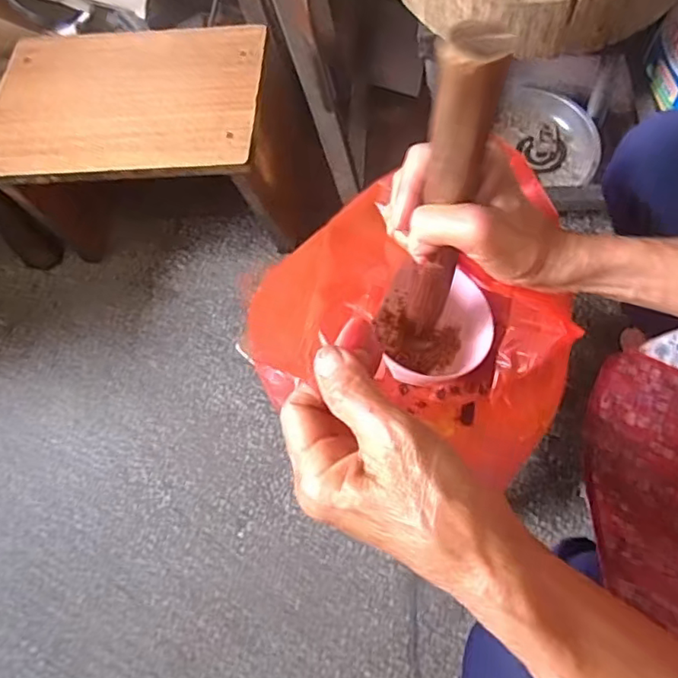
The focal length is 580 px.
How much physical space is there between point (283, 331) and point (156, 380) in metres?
0.412

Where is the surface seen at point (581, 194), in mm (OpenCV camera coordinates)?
(303, -181, 671)

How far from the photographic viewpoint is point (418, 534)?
0.240 m

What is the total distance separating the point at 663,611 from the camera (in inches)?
11.94

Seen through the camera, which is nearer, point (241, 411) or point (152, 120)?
point (152, 120)

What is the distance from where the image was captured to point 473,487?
0.803 ft

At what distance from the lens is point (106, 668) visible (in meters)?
0.671

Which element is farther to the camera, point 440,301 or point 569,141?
point 569,141

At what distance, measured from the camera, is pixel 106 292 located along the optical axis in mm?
825

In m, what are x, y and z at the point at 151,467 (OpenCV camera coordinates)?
(-0.208, 0.140, 0.731)

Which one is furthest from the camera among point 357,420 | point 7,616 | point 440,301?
point 7,616

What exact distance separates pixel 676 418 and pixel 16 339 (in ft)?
2.552

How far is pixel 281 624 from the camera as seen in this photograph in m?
0.655

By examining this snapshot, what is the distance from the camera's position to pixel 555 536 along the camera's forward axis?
630 mm

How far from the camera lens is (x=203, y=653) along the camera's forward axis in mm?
661

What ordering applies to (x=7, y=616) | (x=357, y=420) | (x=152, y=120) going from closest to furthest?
(x=357, y=420), (x=152, y=120), (x=7, y=616)

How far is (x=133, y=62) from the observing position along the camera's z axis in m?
0.677

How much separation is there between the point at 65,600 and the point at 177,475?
158 mm

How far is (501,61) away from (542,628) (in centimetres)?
23.3

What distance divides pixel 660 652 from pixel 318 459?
0.556ft

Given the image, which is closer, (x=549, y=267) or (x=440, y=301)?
(x=549, y=267)

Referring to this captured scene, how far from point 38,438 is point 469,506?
66.8 cm

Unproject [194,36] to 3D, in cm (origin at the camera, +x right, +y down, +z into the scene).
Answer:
(-16.6, -35.8, 67.4)
